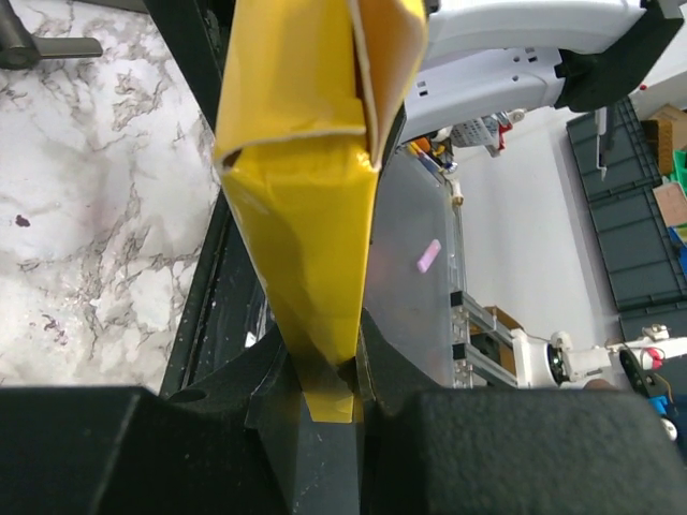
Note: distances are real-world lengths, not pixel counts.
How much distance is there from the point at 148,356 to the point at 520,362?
0.81 m

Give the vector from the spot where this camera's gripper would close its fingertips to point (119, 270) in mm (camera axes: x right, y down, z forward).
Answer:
(-184, -12, 202)

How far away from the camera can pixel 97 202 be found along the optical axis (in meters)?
0.35

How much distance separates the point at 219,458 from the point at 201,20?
0.16 m

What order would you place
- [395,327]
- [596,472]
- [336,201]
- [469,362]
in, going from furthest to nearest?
[469,362]
[395,327]
[336,201]
[596,472]

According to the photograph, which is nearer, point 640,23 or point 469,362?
point 640,23

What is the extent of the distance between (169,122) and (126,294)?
0.19 meters

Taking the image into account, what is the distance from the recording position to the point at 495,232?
2566mm

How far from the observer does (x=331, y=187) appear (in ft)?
0.19

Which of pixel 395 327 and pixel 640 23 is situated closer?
pixel 640 23

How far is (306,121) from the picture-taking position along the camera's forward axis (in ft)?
0.19

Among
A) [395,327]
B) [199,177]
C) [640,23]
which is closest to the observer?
[640,23]

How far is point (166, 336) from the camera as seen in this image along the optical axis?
0.37 meters

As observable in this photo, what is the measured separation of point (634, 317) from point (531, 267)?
55.1cm

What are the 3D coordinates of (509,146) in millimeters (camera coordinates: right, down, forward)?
(1043, -747, 2691)

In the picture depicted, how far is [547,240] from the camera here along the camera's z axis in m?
2.38

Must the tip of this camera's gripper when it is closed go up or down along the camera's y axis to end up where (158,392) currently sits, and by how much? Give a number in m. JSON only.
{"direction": "down", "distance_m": 0.089}

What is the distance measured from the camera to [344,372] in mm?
118

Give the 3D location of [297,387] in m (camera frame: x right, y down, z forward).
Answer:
(-0.014, 0.036, 0.122)

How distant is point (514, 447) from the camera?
0.03 m

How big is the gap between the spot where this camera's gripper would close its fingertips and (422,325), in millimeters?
605

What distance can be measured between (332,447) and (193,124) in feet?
1.29

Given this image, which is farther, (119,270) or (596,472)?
(119,270)

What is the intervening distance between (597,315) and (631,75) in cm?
209.0

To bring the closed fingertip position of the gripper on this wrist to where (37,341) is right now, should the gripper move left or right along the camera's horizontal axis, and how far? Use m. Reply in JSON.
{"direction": "left", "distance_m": 0.211}

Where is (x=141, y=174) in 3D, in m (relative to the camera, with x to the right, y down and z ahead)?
(-0.192, -0.083, 0.390)

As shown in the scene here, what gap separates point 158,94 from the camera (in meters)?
0.43
